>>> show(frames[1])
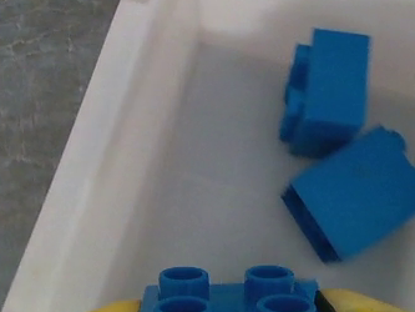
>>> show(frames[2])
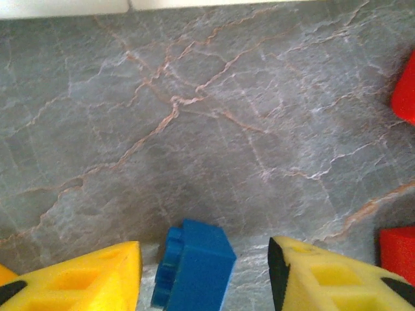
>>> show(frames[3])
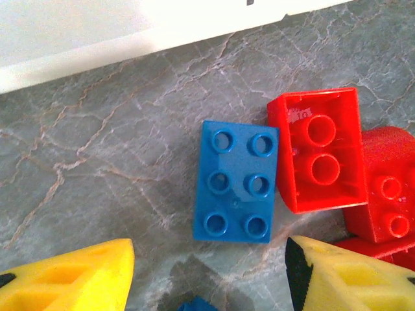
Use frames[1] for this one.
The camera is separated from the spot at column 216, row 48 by 20.2 centimetres.
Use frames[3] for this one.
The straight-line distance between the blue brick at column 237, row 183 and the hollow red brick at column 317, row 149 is 3.6 centimetres.
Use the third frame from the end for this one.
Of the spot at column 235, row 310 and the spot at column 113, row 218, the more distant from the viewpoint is the spot at column 113, row 218.
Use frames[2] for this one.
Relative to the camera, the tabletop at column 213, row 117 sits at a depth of 11.7 centimetres.
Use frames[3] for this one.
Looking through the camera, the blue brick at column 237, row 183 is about 10.0 centimetres away.
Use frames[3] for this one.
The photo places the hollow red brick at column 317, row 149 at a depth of 10.4 centimetres.
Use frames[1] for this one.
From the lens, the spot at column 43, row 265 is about 11.6 centimetres away.
